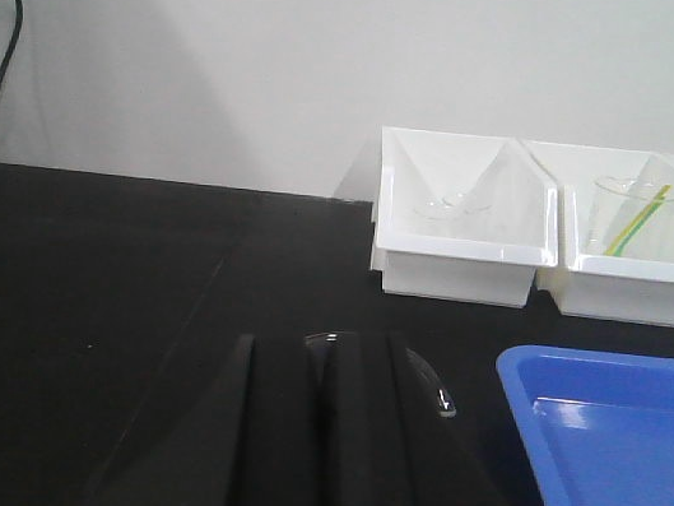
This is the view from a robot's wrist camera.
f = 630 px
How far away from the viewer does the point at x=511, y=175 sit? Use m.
It's roughly 0.662 meters from the lens.
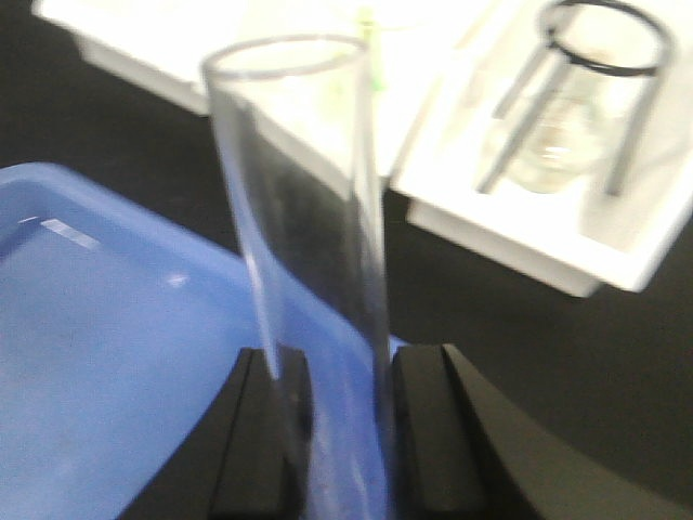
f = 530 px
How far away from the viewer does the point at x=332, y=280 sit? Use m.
It's roughly 0.091 meters from the lens.
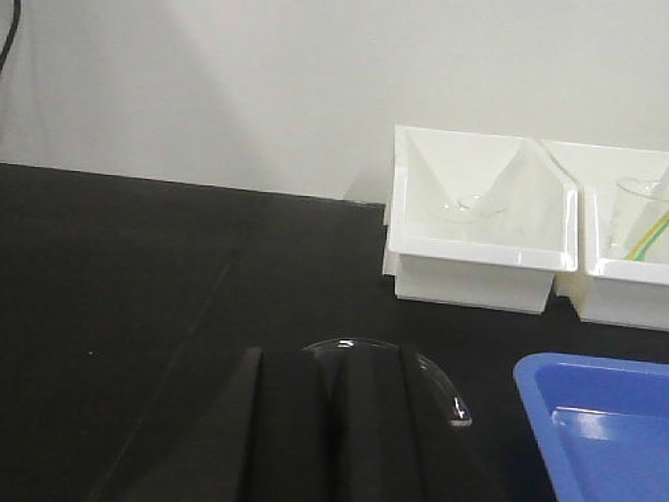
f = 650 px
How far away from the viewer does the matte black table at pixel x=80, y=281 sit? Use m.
It's roughly 0.566 meters from the lens.
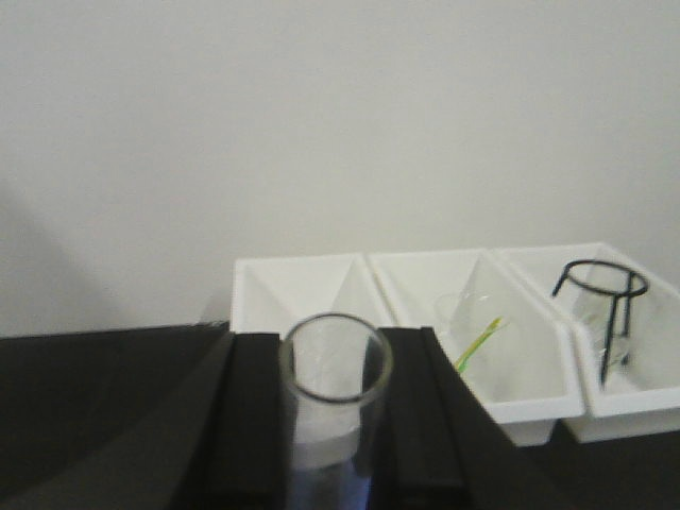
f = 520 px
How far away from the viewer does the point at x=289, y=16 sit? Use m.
It's roughly 0.594 meters from the lens.
